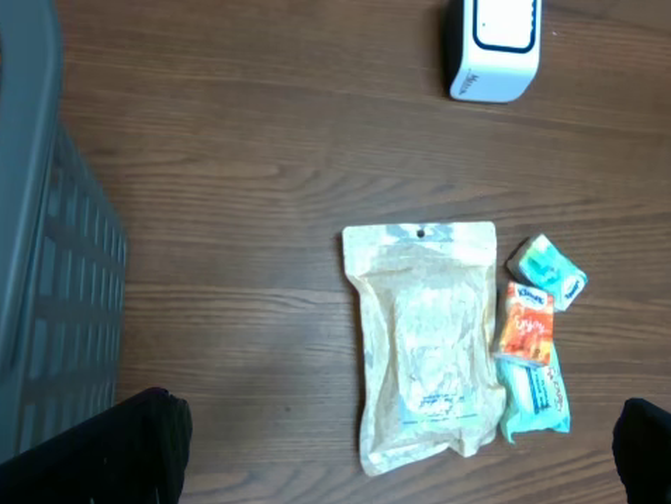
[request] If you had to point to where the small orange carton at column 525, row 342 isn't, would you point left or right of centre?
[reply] left
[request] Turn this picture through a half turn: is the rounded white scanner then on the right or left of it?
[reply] left
